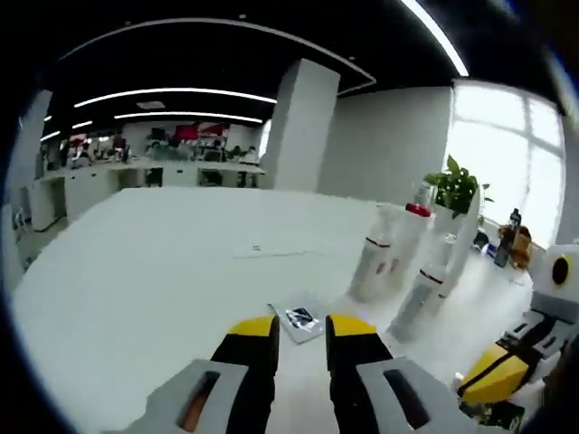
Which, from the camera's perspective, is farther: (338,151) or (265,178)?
(338,151)

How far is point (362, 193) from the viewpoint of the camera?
2967mm

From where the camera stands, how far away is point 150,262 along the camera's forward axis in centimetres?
21.7

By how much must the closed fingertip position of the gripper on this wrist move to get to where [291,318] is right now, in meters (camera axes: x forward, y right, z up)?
(0.062, -0.005, -0.045)

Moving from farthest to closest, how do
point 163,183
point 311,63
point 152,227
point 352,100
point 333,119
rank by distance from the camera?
point 333,119 → point 352,100 → point 311,63 → point 163,183 → point 152,227

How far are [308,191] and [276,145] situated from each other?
83.8cm

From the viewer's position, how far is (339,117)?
11.140ft

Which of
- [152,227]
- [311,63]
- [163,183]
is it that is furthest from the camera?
[311,63]

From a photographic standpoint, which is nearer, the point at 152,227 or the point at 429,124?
the point at 152,227

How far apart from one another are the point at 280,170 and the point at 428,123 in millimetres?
2165

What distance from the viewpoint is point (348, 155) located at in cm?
321.0

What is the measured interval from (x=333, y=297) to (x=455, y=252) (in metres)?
0.170

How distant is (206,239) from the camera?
0.331 metres

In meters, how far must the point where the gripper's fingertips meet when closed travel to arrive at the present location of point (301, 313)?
0.084

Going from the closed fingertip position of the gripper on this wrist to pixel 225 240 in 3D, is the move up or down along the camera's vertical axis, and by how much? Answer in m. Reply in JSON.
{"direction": "up", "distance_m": 0.028}

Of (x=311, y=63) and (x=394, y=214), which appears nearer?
(x=394, y=214)

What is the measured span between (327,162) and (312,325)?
3.899 m

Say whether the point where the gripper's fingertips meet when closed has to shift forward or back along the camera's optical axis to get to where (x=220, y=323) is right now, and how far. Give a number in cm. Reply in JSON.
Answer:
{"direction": "forward", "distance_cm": 3.5}

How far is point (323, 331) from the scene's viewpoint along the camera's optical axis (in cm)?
17.3

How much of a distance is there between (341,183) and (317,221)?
301.7cm

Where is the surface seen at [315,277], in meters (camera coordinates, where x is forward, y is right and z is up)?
(0.274, 0.024, -0.071)

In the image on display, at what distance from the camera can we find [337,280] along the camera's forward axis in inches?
10.76

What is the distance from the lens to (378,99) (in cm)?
249.8

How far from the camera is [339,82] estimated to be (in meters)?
2.631

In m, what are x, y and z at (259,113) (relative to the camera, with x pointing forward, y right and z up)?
(4.295, -1.031, 3.001)

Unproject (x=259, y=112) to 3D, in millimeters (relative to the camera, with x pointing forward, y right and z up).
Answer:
(4280, -1030, 3022)

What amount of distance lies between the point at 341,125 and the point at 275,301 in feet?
12.839
